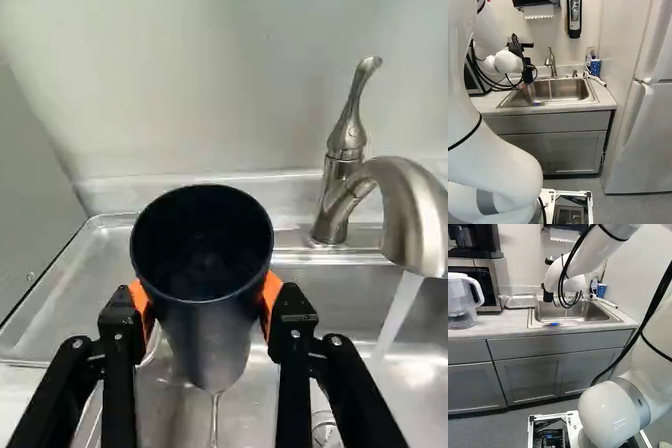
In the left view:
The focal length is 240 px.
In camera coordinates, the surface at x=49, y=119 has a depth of 0.45 m.
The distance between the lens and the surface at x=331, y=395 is 0.11 m.
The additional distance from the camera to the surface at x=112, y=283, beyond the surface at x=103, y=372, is 0.30 m.
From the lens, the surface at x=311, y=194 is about 0.48 m away.
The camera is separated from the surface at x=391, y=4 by 0.33 m.
